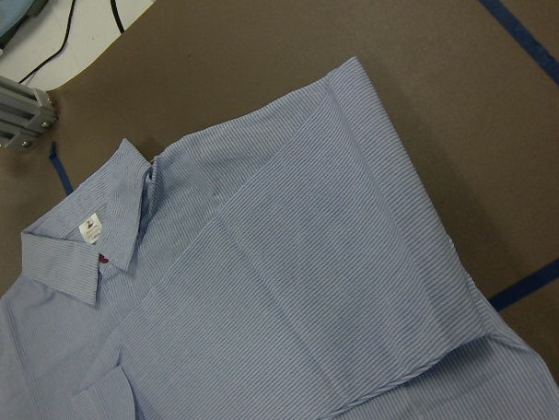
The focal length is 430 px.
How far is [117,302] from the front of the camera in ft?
1.309

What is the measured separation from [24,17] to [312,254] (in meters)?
0.617

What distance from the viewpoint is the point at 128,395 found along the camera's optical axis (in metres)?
0.374

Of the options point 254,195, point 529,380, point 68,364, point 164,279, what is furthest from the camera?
point 68,364

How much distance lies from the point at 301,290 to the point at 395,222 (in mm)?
90

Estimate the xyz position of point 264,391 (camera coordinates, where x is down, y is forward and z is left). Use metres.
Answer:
(0.141, 0.330, 0.011)

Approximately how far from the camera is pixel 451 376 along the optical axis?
0.284 metres

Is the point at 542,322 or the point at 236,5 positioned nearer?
the point at 542,322

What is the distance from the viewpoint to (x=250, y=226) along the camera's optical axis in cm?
35.3

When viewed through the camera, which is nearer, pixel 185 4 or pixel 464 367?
pixel 464 367

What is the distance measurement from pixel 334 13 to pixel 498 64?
0.136 meters

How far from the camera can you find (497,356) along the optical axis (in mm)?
276

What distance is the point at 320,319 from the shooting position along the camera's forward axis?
32.0 centimetres

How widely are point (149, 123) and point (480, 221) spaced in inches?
12.03

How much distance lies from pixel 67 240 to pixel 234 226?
189 mm

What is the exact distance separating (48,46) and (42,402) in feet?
1.665

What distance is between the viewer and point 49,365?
1.390 feet

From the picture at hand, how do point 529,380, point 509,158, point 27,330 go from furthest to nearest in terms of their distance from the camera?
point 27,330 → point 509,158 → point 529,380

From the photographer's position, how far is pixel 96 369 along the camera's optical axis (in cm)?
39.7

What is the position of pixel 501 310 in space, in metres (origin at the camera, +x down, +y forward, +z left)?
(0.066, 0.280, -0.146)

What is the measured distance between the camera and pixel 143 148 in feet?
1.359

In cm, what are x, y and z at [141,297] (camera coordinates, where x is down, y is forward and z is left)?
(8.0, 39.1, 12.6)

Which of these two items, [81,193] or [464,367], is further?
[81,193]
